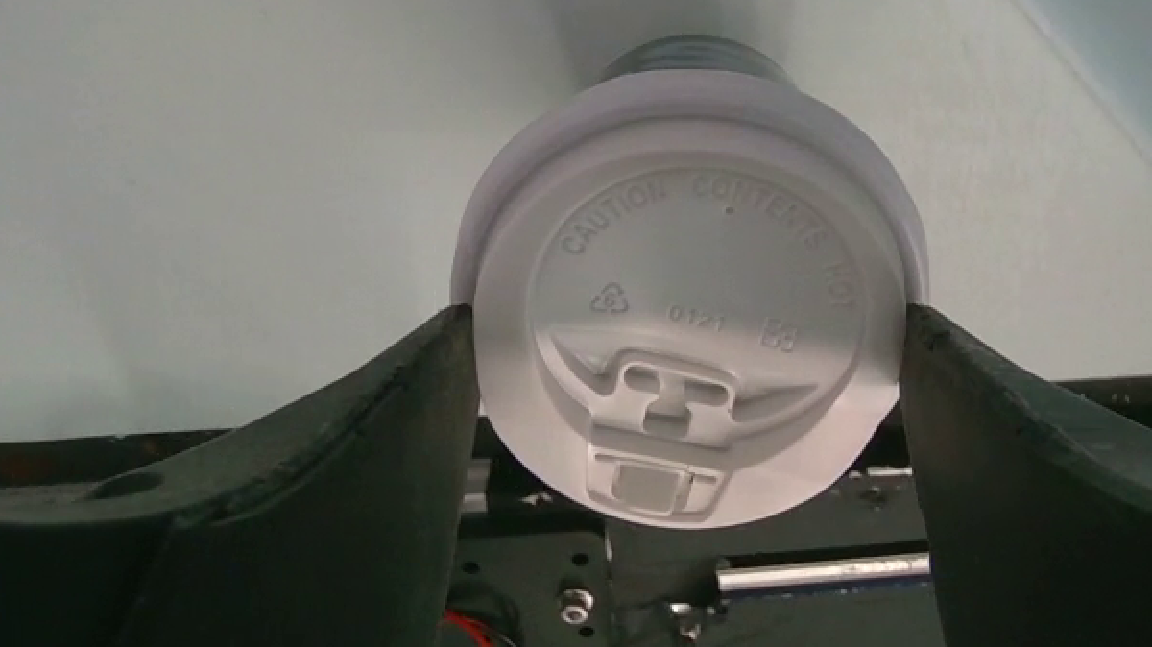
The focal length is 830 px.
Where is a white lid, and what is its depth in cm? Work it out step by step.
Position in the image: (690, 311)
Opposite edges: (627, 519), (739, 73)
Apparent size = sqrt((739 - 627)**2 + (519 - 73)**2) = 460 px
Actual size ~ 8.4 cm
Depth = focal length * actual size / apparent size = 830 * 8.4 / 460 = 15.2 cm
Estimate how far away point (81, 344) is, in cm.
25.9
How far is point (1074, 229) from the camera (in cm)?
28.1
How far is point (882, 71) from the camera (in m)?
0.249
